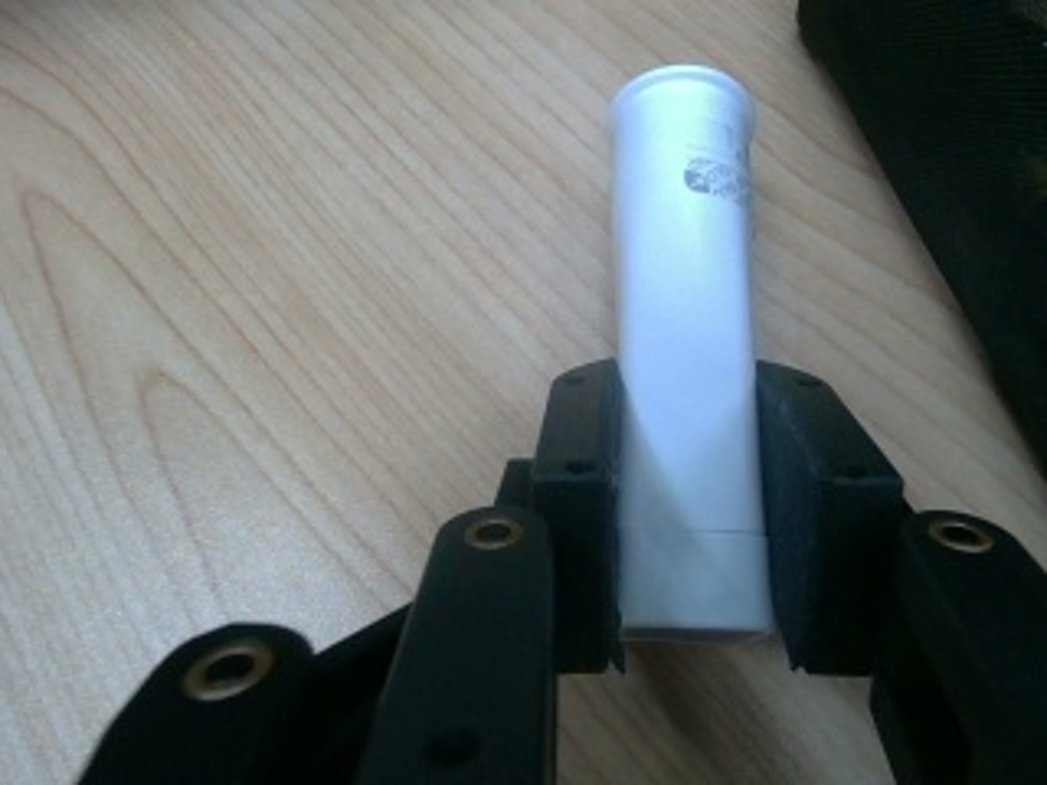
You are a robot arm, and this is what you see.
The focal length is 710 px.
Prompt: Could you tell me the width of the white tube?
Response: approx. 18 mm

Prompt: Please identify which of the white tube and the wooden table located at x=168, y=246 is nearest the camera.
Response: the white tube

